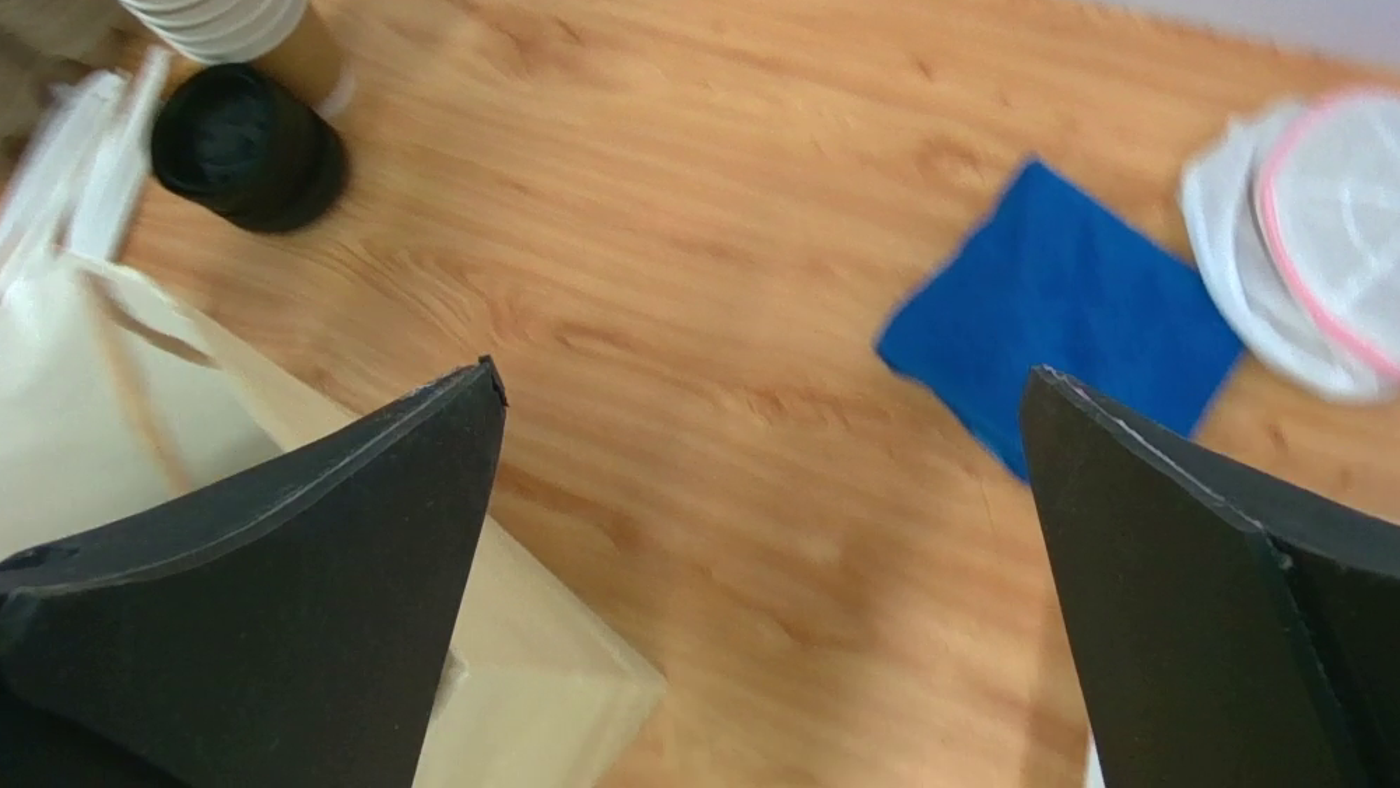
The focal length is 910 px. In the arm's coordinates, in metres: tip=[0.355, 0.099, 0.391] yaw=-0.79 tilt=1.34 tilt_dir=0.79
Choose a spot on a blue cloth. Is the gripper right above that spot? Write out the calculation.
Blue cloth: at (1060, 305)
Going straight down, the gripper lands at: (819, 618)
Gap right in the picture ≈ 0.141 m
Gap up in the picture ≈ 0.160 m
Picture right, in the arm's axes = (cos(yaw), sin(yaw)) = (cos(-0.79), sin(-0.79)) = (0.704, -0.710)
Picture up, in the arm's axes = (-sin(yaw), cos(yaw)) = (0.710, 0.704)
Move = gap right * picture right + gap up * picture up = 0.141 * (0.704, -0.710) + 0.160 * (0.710, 0.704) = (0.213, 0.013) m
Goal = tip + move = (0.355, 0.099) + (0.213, 0.013) = (0.568, 0.112) m
Length of the move = sqrt(0.213^2 + 0.013^2) = 0.213 m
Lined up (within 0.02 m)? 0.213 >= 0.02, so no
